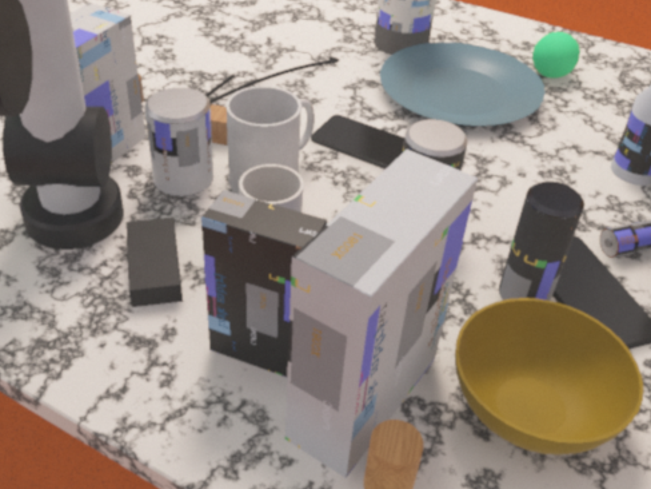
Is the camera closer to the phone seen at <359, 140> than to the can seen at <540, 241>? No.
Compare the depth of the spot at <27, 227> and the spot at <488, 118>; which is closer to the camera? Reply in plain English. In the comparison between the spot at <27, 227> and the spot at <488, 118>, the closer to the camera is the spot at <27, 227>.
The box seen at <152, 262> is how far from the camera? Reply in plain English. The box seen at <152, 262> appears at a camera distance of 778 millimetres.
